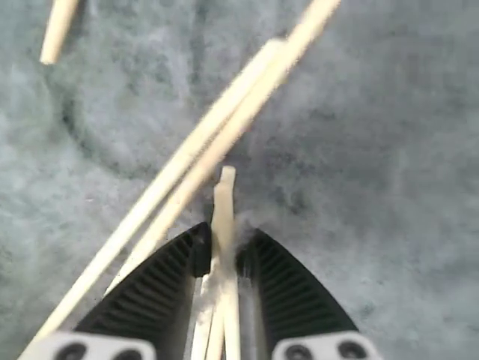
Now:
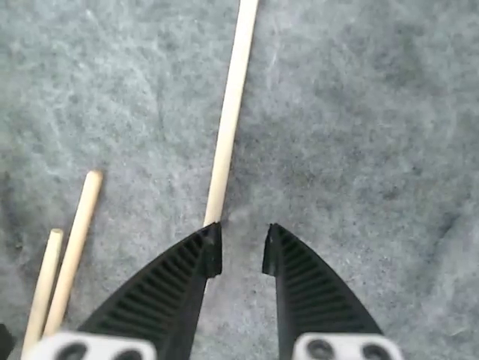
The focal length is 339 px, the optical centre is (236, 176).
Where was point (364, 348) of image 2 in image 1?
on the gripper
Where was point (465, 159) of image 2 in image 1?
out of view
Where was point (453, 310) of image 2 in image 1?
out of view
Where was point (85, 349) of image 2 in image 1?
on the gripper
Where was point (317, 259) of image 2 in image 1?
on the gripper
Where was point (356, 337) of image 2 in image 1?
on the gripper
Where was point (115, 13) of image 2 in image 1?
out of view
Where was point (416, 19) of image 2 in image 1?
out of view
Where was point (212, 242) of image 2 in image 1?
on the gripper
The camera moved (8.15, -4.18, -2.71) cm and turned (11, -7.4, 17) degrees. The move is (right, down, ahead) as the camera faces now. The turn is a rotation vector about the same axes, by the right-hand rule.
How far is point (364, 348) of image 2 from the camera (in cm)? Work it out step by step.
Match in image 1: it moves with the camera, so can't triangulate
Estimated depth ≈ 7.4 cm
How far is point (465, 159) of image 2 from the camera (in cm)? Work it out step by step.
Match in image 1: out of view, so can't triangulate
Estimated depth ≈ 11.7 cm
